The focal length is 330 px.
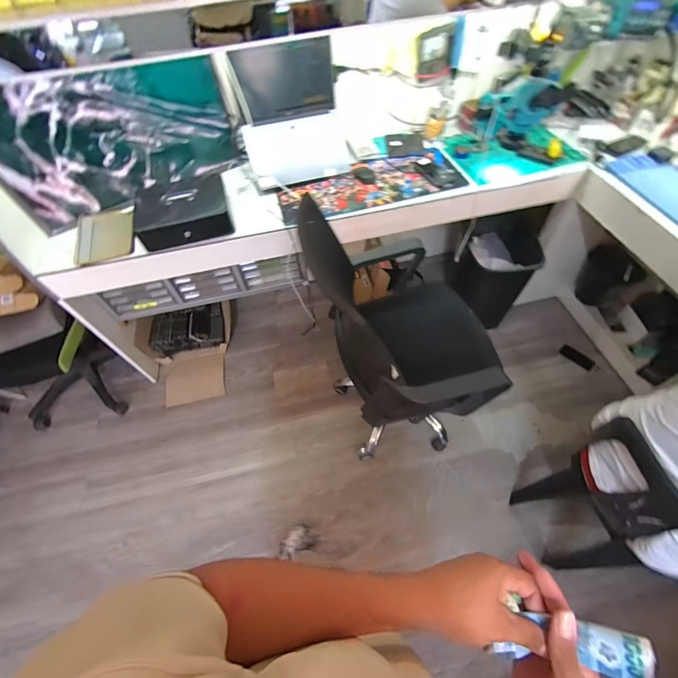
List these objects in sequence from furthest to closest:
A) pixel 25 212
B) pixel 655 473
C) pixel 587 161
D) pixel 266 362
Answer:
pixel 266 362 → pixel 587 161 → pixel 25 212 → pixel 655 473

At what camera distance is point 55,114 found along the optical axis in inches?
36.89

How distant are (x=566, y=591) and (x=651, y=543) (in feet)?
2.002

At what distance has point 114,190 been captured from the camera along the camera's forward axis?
1137mm

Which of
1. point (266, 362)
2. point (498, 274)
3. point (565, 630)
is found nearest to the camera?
point (565, 630)

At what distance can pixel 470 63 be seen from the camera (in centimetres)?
112.5

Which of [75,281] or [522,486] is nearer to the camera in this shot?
[75,281]

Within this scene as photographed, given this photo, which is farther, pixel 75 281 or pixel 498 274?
pixel 498 274

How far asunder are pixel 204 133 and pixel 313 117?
0.395m

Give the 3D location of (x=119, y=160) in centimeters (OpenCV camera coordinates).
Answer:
(-73.0, -59.4, 108.9)

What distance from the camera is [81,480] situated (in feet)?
4.498

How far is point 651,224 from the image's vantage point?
3.360 ft

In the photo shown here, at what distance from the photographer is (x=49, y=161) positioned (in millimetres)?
996

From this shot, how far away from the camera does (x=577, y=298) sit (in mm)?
1650

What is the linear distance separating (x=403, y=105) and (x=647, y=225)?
929 mm

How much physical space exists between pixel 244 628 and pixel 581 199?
1.547 meters

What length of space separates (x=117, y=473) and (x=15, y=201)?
3.510 ft

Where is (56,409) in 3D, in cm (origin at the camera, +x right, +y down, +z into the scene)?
(-130.0, 32.3, 150.6)

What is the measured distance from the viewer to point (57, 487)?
1.344 meters

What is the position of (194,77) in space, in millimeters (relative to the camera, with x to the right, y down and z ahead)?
(-465, -840, 1052)

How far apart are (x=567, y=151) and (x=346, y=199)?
2.654 ft

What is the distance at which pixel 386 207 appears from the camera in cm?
112.8
